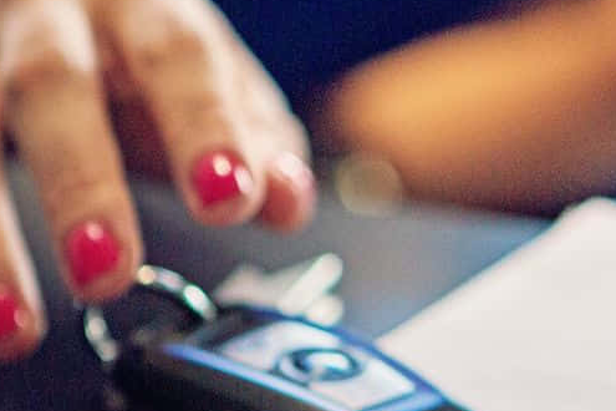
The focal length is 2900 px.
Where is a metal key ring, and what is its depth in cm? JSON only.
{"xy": [158, 288], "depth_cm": 57.6}
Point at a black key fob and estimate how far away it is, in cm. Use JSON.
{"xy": [298, 400], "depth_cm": 53.0}
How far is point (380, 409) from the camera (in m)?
0.527
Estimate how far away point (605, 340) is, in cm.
59.2
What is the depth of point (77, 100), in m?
0.609
